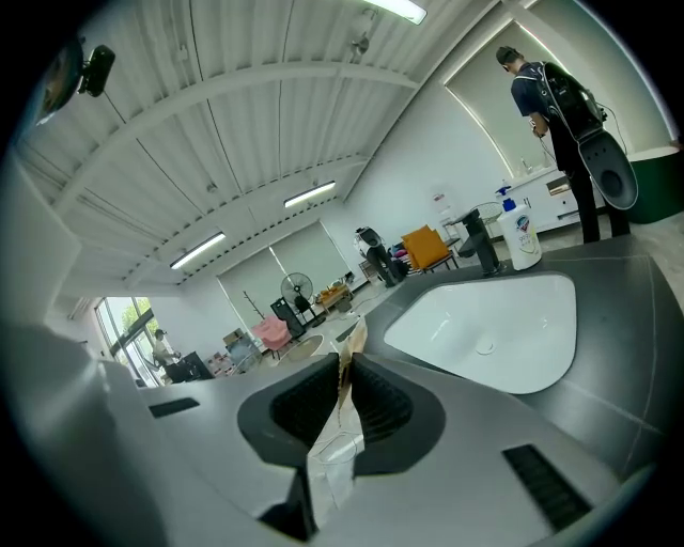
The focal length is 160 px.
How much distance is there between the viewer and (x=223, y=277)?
3.93 metres

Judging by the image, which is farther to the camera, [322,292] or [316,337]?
[322,292]

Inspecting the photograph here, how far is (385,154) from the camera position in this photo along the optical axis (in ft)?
9.81

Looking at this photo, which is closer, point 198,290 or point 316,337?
point 316,337

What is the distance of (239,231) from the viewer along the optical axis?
3.46 m

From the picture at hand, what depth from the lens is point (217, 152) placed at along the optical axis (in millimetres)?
1355

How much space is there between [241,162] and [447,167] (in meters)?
3.19

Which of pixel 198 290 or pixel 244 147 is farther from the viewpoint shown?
pixel 198 290

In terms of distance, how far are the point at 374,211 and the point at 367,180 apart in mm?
854

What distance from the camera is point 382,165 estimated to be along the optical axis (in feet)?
10.57

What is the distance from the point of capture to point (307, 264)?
15.306 ft

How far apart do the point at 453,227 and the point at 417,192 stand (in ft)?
3.76

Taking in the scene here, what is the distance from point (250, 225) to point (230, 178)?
1790 millimetres

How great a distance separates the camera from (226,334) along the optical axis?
12.354 feet

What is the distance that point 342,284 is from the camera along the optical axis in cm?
443.8

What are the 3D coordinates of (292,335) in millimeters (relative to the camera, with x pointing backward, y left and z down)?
(-3671, 1281, 1520)

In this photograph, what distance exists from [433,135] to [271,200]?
3.34 metres

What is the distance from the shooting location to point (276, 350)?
3.28 metres

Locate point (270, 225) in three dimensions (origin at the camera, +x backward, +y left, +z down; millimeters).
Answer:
(-4285, 2123, -1362)

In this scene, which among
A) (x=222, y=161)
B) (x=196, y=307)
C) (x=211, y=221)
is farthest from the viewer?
(x=196, y=307)

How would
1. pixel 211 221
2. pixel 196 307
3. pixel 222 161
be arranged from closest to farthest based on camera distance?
pixel 222 161 → pixel 211 221 → pixel 196 307

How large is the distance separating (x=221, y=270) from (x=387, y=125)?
17.288 ft

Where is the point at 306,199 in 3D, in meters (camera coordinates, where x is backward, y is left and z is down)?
(-4.052, 1.046, -1.998)
